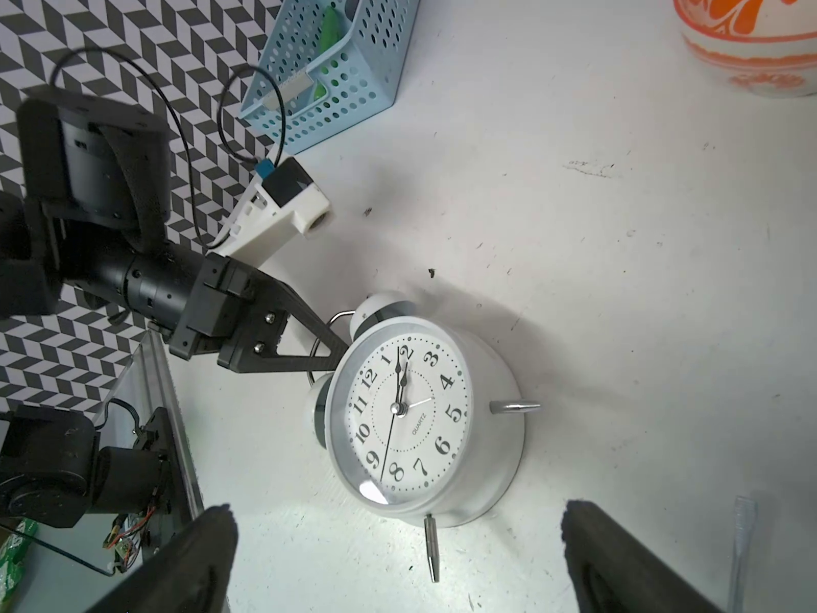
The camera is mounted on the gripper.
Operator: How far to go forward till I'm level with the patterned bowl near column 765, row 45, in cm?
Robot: ~11.6 centimeters
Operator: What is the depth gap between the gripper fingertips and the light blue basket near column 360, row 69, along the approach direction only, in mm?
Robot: ~344 millimeters
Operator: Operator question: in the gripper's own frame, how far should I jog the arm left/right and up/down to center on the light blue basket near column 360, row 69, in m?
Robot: 0.023 meters left, 0.144 meters up
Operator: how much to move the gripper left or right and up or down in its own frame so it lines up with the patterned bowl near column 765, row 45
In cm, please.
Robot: 15.8 centimeters right, 12.1 centimeters up
